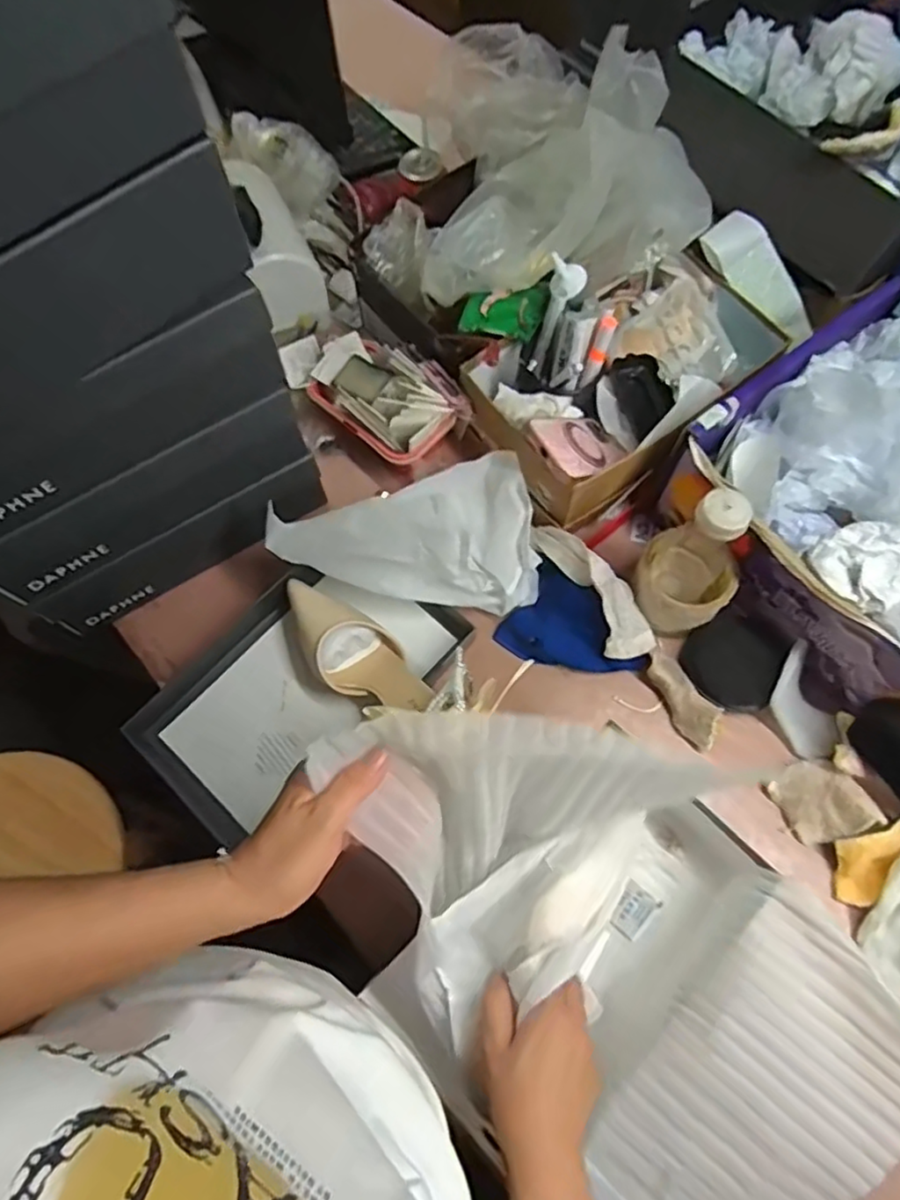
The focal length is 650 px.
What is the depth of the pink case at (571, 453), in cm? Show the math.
Edges: (536, 418), (595, 476)
True span: about 8.3 cm
Span in pixels = sqrt((595 - 536)^2 + (476 - 418)^2) = 83 px
Depth = focal length * true span / span in pixels = 650 * 8.3 / 83 = 65.0 cm
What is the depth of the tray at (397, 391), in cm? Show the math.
Edges: (325, 343), (442, 439)
True span: about 16.6 cm
Span in pixels = sqrt((442 - 325)^2 + (439 - 343)^2) = 151 px
Depth = focal length * true span / span in pixels = 650 * 16.6 / 151 = 71.5 cm
